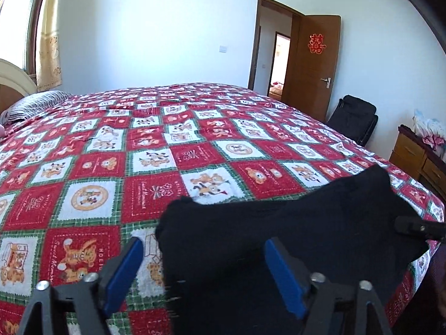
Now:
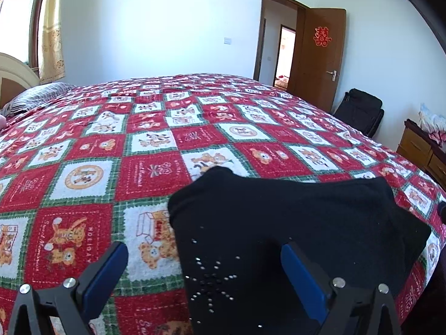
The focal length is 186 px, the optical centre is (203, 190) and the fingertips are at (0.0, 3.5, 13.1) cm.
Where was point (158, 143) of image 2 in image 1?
[158, 162]
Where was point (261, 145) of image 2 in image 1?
[256, 164]
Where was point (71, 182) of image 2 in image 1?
[77, 203]
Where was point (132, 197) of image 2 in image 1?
[137, 220]
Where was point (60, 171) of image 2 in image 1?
[65, 191]
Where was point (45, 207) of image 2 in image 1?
[54, 227]
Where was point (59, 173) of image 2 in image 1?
[64, 192]
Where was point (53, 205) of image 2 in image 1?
[61, 226]
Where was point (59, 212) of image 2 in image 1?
[68, 233]
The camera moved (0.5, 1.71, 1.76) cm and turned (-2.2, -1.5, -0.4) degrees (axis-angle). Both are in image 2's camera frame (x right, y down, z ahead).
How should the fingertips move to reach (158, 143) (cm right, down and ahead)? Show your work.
In image 1: (158, 162)
Lens distortion: too large to triangulate
Depth ~ 28.5 cm
Right of the camera ~ -7.1 cm
Down from the camera ~ -7.5 cm
From the fingertips = (right, down, depth) - fingertips = (-7.1, -7.5, 28.5) - (0.0, 3.5, 13.1) = (-7.1, -11.0, 15.4) cm
Between the fingers? no
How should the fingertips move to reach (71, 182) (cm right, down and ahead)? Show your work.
In image 1: (77, 203)
Lens distortion: too large to triangulate
Depth ~ 18.4 cm
Right of the camera ~ -15.9 cm
Down from the camera ~ -0.9 cm
From the fingertips = (right, down, depth) - fingertips = (-15.9, -0.9, 18.4) - (0.0, 3.5, 13.1) = (-15.9, -4.4, 5.3) cm
Between the fingers? no
